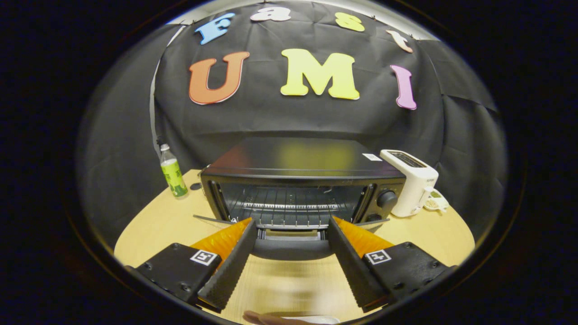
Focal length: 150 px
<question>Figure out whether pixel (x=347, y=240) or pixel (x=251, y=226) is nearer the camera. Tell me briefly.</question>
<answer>Looks like pixel (x=347, y=240).</answer>
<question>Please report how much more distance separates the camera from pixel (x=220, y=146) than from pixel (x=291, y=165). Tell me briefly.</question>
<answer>Something like 0.364m.</answer>
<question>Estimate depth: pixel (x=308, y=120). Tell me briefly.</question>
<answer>Around 0.555m.</answer>
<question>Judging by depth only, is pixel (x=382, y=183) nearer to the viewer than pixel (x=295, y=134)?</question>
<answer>Yes.</answer>
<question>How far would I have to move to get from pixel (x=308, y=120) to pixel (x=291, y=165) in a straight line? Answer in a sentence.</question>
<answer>It's about 0.400m.</answer>
